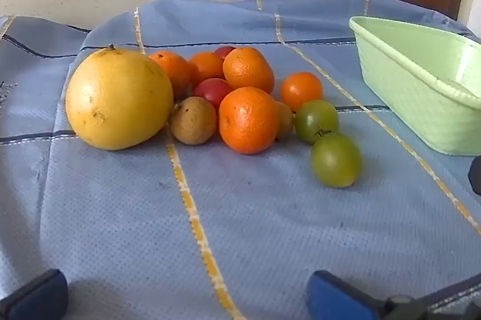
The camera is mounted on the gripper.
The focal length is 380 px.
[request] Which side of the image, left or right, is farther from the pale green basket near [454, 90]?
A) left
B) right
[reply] A
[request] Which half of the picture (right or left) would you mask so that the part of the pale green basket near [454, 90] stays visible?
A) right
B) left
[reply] B
